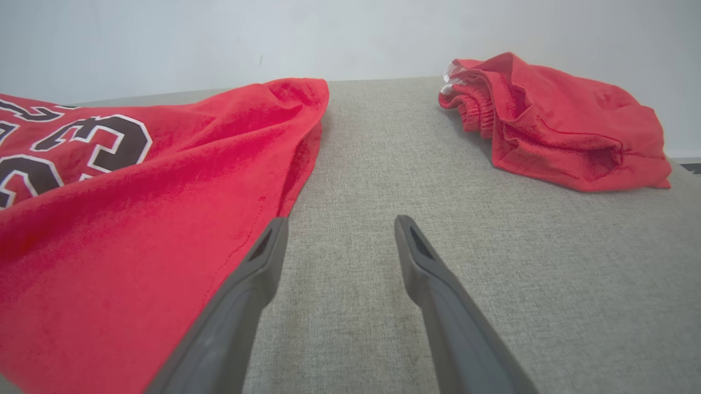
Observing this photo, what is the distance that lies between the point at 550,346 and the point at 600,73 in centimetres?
68.5

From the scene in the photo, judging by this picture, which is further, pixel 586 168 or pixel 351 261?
pixel 586 168

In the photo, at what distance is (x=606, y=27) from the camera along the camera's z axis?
47.2 cm

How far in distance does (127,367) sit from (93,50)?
0.65 m

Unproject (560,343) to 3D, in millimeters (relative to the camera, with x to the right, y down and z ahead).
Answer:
(100, 60, 124)

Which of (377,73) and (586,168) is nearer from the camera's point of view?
(586,168)

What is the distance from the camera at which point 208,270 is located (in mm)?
150

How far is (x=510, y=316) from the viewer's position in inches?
5.24

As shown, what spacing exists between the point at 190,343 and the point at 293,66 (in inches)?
22.12

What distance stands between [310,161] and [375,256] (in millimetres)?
98

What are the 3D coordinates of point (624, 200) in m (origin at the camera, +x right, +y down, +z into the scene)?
(0.200, -0.013, 0.187)

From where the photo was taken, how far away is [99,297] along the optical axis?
142 mm

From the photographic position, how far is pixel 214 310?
69mm

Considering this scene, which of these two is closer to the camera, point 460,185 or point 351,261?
point 351,261

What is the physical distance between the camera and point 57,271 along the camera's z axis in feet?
0.49

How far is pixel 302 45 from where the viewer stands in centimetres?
49.3

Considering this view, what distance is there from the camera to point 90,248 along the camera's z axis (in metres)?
0.16
